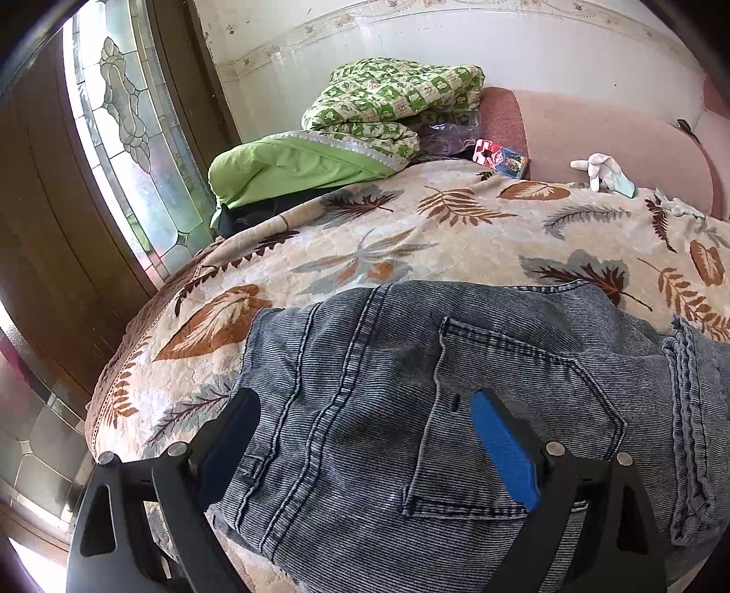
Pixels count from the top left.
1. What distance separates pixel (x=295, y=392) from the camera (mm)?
Approximately 160mm.
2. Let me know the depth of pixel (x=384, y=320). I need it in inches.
It's about 6.7in away.
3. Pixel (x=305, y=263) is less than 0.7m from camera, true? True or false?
True
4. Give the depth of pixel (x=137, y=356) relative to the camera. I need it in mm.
Maybe 291mm.
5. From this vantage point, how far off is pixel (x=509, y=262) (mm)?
Around 270mm.
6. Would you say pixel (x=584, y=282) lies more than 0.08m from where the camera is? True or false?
True
